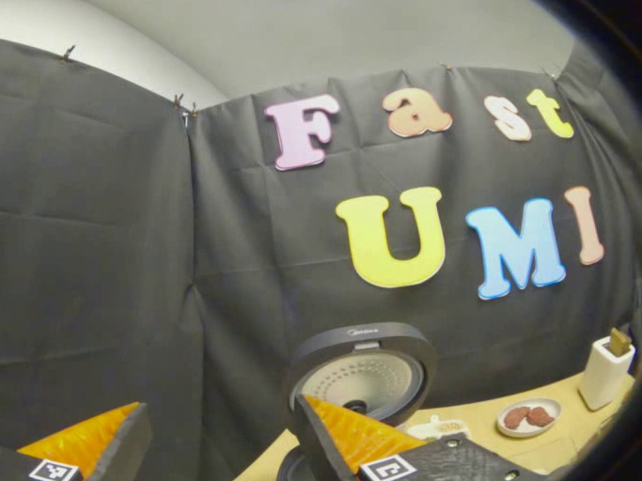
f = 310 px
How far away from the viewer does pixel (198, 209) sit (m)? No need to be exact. 1.07 m.
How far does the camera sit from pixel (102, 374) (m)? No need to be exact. 0.54 m.
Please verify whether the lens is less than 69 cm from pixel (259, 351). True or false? False.
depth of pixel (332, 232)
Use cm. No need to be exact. 97 cm.
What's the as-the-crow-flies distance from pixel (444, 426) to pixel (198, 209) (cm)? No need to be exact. 118 cm.
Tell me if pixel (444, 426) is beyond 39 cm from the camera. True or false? True.
